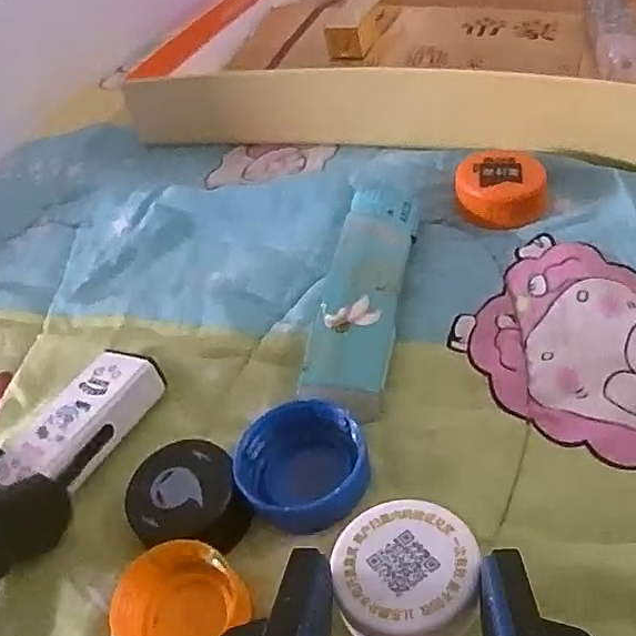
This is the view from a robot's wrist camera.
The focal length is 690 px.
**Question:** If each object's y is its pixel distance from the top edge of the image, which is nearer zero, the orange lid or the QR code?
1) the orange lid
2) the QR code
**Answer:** 1) the orange lid

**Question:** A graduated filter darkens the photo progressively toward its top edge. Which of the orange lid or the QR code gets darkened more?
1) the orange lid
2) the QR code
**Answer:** 1) the orange lid

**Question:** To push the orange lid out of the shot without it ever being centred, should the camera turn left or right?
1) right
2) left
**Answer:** 2) left

